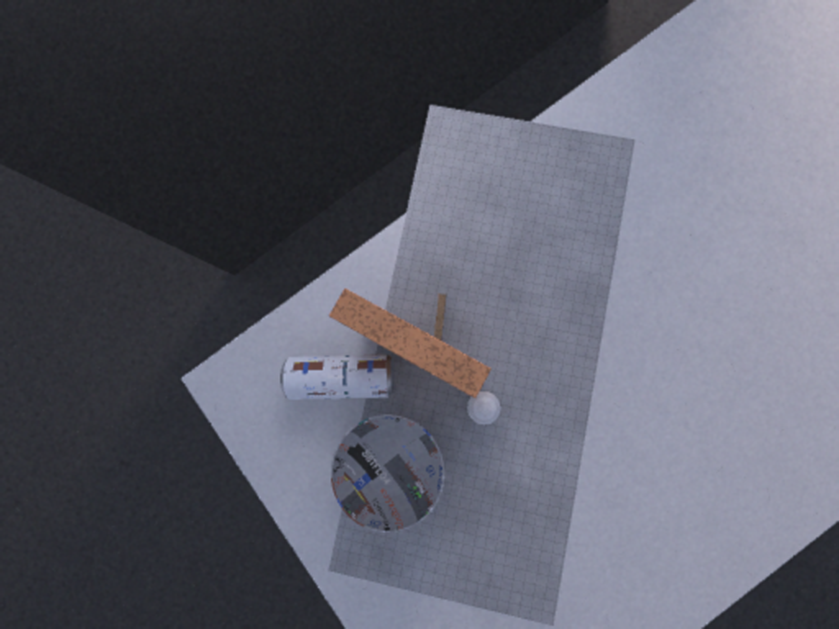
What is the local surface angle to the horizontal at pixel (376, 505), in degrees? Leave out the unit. 42
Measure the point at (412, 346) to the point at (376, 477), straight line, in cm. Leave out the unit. 26
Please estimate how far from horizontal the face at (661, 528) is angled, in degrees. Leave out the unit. 0
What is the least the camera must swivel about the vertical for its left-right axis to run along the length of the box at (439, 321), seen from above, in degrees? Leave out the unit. 84
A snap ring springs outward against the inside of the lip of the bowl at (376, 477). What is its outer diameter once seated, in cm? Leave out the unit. 13
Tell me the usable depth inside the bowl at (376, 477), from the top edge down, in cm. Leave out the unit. 4
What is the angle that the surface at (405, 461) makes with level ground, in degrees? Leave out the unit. 0
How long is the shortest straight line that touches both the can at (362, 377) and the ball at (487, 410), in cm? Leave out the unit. 9
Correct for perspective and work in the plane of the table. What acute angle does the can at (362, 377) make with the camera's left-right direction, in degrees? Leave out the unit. 1
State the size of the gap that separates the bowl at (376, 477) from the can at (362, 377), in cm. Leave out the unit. 2
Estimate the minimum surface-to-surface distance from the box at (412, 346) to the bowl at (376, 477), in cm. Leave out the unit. 6
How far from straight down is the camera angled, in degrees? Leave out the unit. 8
